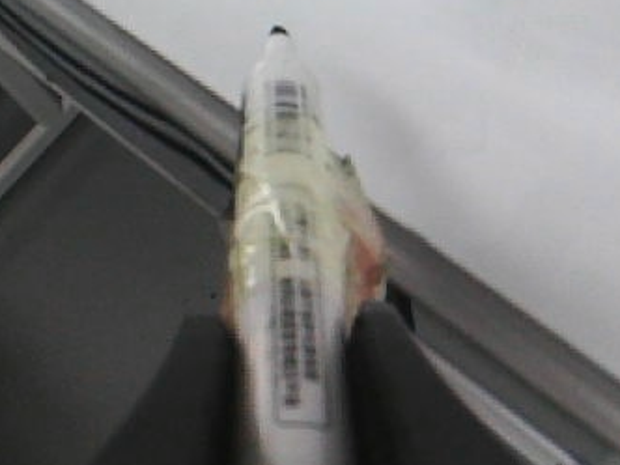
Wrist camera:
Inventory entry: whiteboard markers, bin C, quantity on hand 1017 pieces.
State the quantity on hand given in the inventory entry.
1017 pieces
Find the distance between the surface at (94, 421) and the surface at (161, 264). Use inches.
8.0 inches
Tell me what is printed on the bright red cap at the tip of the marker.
The tip of the marker is black, not bright red.
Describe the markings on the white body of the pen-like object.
Dark printed text and a rectangular outline
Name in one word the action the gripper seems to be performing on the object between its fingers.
Grasping
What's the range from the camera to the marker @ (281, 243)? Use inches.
4.7 inches
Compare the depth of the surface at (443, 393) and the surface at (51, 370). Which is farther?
the surface at (51, 370)
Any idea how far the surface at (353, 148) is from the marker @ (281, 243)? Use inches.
6.4 inches
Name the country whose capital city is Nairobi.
Nairobi is the capital of Kenya.
